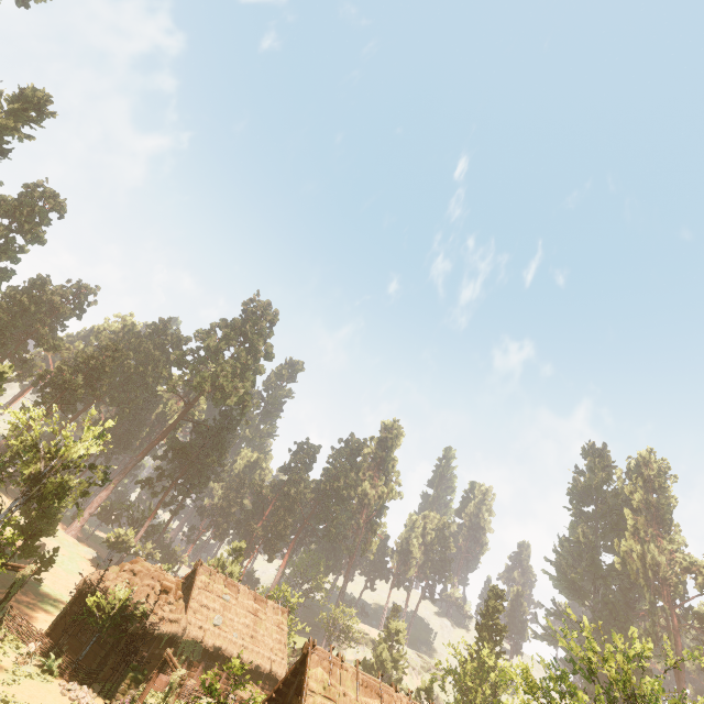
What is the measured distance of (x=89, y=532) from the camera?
6825 cm

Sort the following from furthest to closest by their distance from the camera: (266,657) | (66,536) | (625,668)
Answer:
(66,536)
(266,657)
(625,668)

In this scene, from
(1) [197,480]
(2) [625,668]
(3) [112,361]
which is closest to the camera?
(2) [625,668]

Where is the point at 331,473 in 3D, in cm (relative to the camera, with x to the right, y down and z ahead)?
(-453, 2706, 7838)

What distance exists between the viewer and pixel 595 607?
74625mm

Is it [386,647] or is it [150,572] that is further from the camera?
[386,647]

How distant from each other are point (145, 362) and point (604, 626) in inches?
3956

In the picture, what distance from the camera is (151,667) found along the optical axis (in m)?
27.5

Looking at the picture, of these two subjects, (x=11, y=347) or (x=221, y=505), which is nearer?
(x=11, y=347)

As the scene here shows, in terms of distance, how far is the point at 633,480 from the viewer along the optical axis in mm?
75062

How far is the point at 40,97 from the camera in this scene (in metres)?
39.3

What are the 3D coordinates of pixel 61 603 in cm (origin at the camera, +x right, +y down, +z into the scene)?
(-2779, 2401, 3362)

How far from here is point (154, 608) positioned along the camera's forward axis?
27031 mm

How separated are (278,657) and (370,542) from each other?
152 ft

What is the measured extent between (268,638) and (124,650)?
664 inches

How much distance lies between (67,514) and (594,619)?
106 m

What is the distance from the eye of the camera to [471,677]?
138ft

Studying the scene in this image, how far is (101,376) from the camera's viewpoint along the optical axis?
5869 cm

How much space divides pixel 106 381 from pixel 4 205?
27001mm

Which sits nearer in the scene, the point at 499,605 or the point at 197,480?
the point at 499,605

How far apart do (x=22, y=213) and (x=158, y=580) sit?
47.4m

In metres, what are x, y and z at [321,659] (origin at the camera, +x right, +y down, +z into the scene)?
(-1.80, 18.30, 20.95)

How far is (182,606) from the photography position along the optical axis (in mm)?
29891
